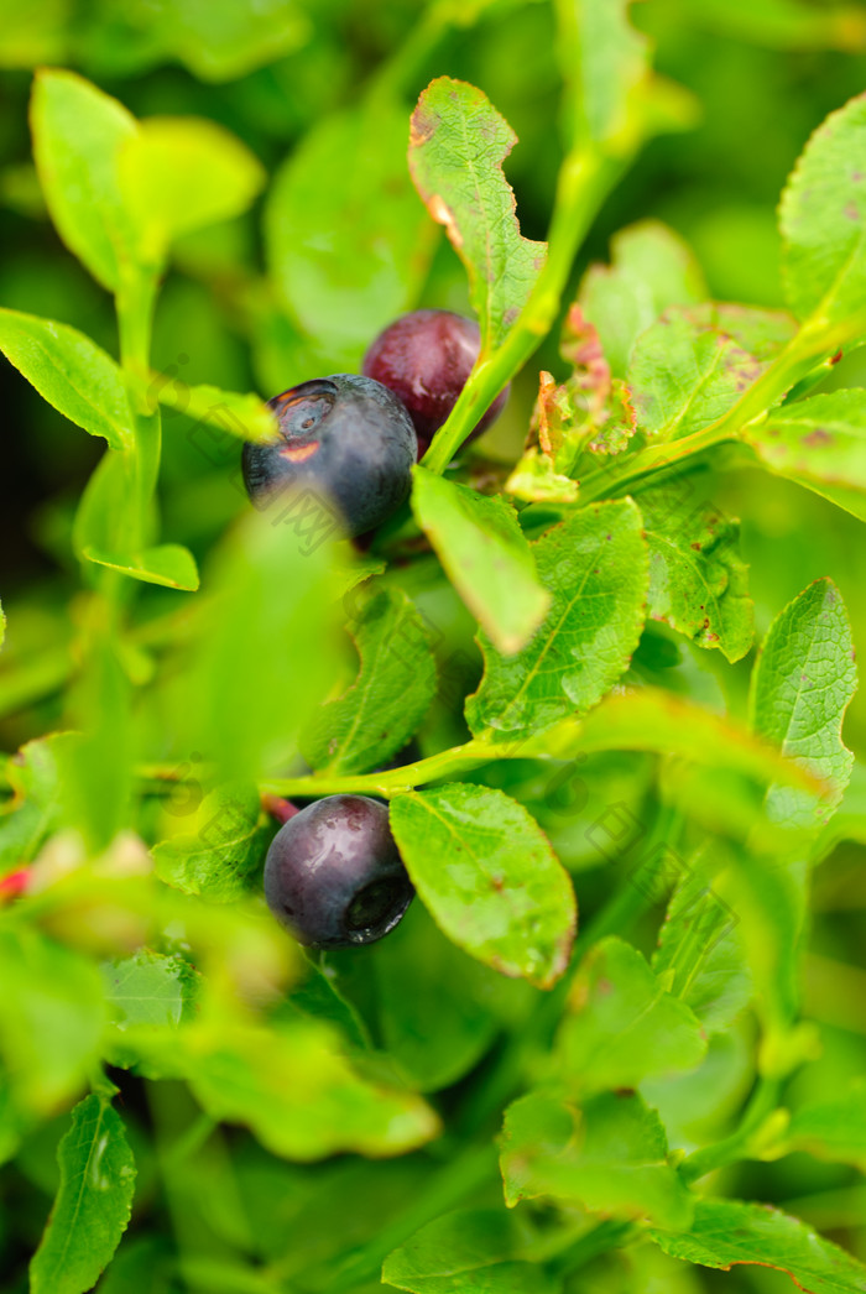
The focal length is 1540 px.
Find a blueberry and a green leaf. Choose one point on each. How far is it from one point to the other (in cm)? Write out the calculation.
Blueberry: pixel (338, 449), depth ≈ 7.1 cm
Green leaf: pixel (474, 198), depth ≈ 7.1 cm
Offset in the image plane ≈ 1.3 cm
Depth offset = 7.1 - 7.1 = 0.0 cm
Total distance = √(offset in the image plane² + depth offset²) = √(1.3² + 0.0²) = 1.3 cm
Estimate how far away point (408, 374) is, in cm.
7.9
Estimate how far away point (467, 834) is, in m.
0.069
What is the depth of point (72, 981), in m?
0.059
